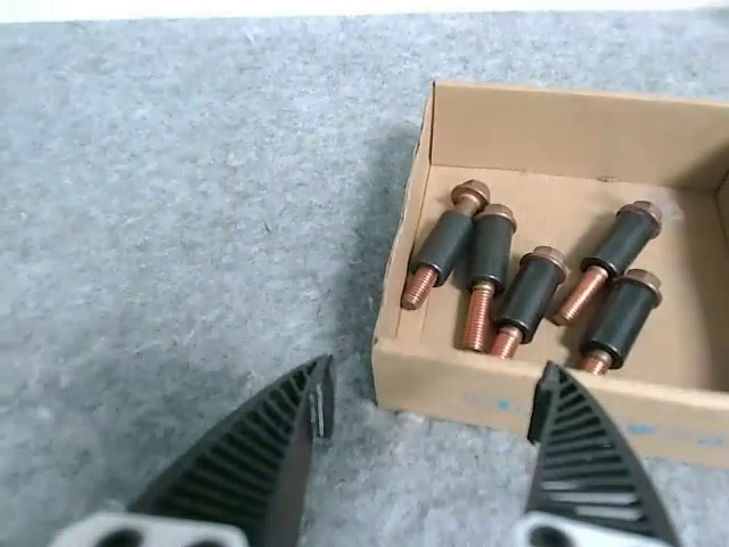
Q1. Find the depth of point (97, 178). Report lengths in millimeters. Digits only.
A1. 294

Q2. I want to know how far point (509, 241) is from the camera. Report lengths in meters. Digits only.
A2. 0.238

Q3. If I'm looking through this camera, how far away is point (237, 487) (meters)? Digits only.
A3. 0.085

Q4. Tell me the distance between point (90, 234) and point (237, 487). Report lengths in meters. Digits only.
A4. 0.230

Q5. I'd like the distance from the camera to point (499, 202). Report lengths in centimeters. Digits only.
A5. 27.0

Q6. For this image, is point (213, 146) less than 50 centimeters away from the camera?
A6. Yes.

